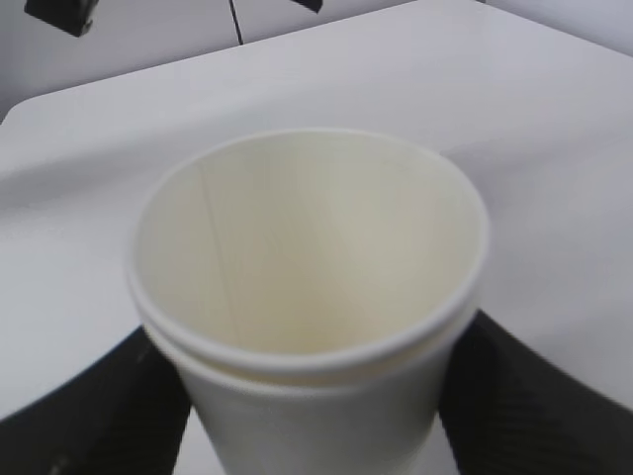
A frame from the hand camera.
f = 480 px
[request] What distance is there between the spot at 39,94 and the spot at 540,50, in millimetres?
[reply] 619 mm
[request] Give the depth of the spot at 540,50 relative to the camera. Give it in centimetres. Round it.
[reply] 50 cm
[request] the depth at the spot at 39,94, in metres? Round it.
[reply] 0.65 m
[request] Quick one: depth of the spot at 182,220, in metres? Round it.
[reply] 0.11 m
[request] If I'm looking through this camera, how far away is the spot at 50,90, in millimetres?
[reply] 657 mm
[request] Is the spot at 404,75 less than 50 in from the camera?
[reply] yes
